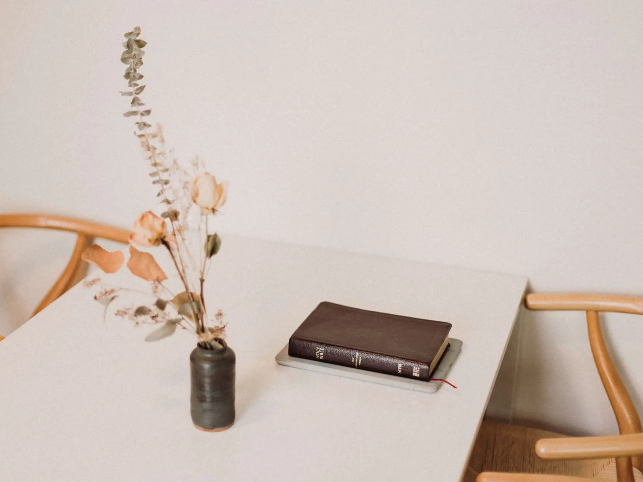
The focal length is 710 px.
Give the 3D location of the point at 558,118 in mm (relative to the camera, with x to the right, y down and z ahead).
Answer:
(494, -255, 1493)

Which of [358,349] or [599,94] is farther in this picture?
[599,94]

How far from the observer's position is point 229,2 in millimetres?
1633

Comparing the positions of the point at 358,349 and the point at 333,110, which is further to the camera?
the point at 333,110

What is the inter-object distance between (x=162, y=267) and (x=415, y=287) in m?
0.57

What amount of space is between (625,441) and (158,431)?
0.69 m

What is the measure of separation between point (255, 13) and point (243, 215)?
49cm

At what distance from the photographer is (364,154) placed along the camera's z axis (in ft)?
5.40

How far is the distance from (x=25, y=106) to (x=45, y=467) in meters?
1.23

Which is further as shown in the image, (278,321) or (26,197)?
(26,197)

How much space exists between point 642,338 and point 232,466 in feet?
3.40

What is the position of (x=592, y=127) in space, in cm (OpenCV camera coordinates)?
(56, -23, 148)

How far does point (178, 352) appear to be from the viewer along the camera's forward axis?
49.8 inches

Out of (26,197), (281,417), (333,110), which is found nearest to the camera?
(281,417)

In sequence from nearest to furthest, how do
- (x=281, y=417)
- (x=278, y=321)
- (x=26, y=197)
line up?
(x=281, y=417)
(x=278, y=321)
(x=26, y=197)

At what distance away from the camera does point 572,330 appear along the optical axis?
1640 mm

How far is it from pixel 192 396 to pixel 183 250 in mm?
642

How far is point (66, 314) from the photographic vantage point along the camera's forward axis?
140cm

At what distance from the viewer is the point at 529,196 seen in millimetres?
1564

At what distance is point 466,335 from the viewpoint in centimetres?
134

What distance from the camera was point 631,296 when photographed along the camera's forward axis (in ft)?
5.06

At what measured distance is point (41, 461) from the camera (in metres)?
0.98

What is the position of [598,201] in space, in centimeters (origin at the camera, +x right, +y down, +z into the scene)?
(59, -8, 152)
